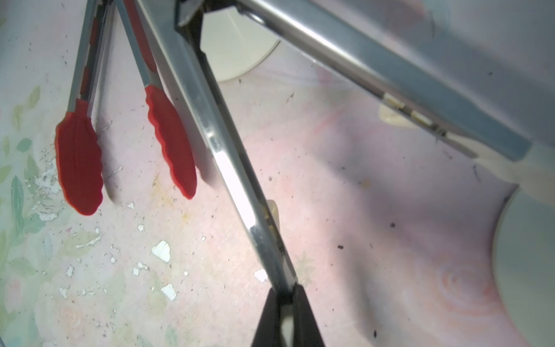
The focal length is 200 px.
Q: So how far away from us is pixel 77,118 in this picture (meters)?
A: 0.203m.
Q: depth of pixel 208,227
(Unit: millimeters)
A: 181mm.
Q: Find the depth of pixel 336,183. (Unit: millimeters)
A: 152mm.
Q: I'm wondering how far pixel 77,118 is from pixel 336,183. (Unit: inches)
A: 9.9in.
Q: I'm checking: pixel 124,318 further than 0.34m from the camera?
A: No.
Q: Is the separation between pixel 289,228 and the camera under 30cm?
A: Yes.
